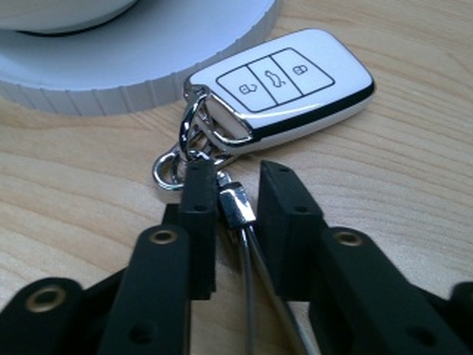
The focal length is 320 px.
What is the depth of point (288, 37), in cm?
12.6
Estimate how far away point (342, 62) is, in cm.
12.0
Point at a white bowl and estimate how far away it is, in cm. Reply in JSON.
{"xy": [42, 17], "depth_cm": 10.3}
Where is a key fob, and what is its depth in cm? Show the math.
Position in the image: (293, 85)
Edges: (262, 45), (298, 136)
Size in pixels = sqrt((298 - 262)^2 + (136 - 45)^2) = 98 px
Real size ≈ 3.8 cm
Distance = focal length * real size / size in pixels = 320 * 3.8 / 98 = 12.4 cm
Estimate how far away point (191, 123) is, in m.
0.100
